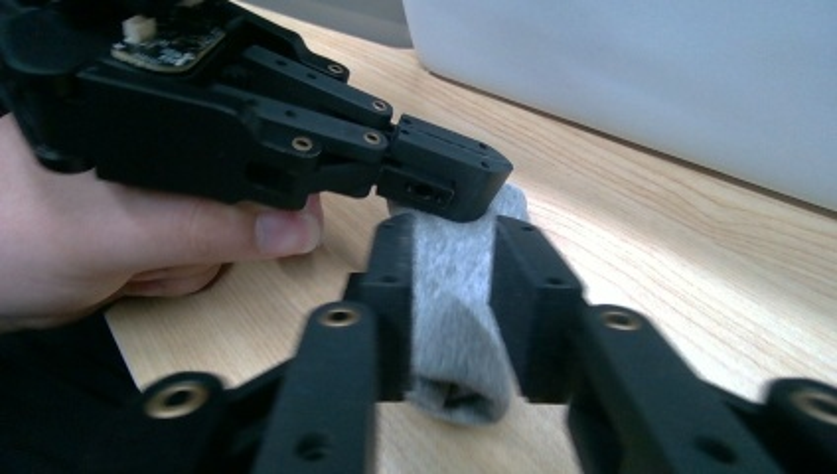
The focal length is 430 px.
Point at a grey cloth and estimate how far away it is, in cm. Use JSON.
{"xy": [462, 374], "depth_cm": 9.4}
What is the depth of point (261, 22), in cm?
14.6
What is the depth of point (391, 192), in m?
0.14
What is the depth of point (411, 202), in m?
0.14
